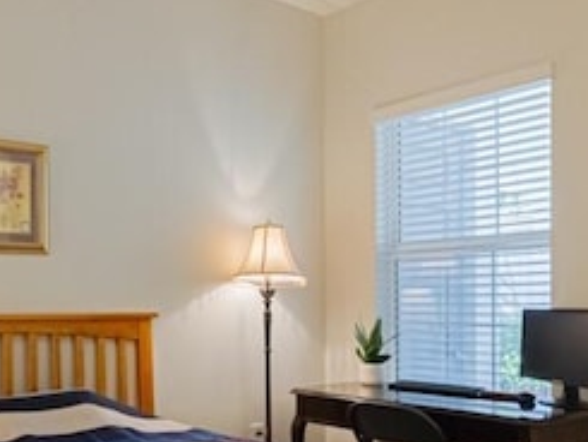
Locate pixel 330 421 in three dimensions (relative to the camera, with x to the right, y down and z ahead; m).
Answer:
(0.15, 0.88, 3.24)

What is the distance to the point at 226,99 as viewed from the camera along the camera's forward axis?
3662 millimetres

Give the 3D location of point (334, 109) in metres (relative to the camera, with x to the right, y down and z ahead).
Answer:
(0.19, -0.57, 4.14)

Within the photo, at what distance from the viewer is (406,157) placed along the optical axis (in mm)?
3893

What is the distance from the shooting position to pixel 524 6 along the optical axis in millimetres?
3481

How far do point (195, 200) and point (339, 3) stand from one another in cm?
138

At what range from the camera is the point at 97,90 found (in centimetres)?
311

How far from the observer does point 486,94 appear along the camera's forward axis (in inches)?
140

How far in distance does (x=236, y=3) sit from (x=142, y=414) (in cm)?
207

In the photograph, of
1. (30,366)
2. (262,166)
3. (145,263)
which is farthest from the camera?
(262,166)

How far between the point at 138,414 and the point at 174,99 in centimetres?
148

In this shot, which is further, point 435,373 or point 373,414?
point 435,373

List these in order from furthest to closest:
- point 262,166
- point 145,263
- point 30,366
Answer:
point 262,166 → point 145,263 → point 30,366

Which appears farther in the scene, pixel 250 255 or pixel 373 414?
pixel 250 255

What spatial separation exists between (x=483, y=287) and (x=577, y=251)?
455 millimetres

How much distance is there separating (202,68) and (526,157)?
148 cm

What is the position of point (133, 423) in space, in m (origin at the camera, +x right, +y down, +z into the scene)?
(-0.55, 0.70, 2.45)

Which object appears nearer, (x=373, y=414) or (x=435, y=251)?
(x=373, y=414)

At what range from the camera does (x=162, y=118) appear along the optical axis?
11.0 ft

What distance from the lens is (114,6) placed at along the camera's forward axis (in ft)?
10.6

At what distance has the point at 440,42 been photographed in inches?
148

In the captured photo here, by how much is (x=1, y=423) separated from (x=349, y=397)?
58.0 inches

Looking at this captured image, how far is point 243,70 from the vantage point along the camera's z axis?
3.76 metres
